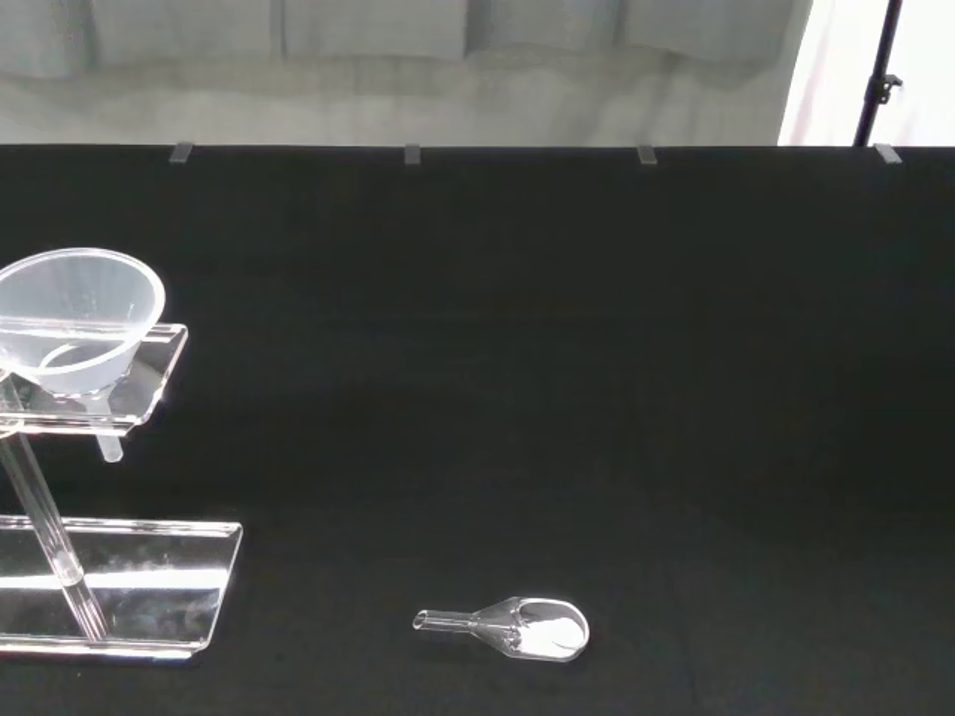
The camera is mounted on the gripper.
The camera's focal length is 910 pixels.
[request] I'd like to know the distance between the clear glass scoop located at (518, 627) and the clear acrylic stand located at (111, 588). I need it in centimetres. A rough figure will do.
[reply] 26 cm
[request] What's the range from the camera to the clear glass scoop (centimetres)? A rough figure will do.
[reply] 57 cm
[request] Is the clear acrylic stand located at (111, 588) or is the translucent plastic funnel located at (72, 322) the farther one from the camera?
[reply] the clear acrylic stand
